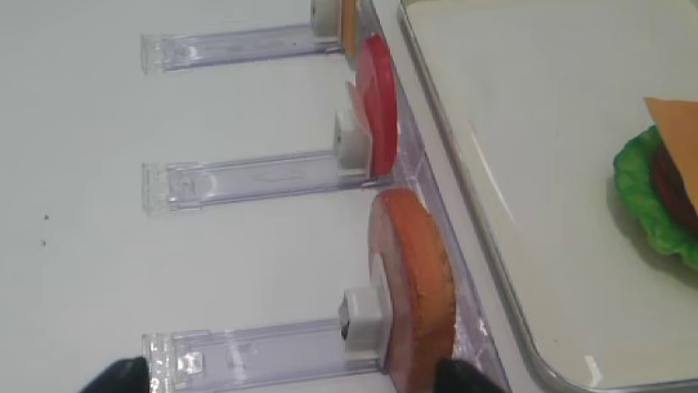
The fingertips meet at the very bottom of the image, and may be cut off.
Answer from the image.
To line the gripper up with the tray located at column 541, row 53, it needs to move 194 millimeters to the right.
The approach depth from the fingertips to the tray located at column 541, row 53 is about 391 millimeters.
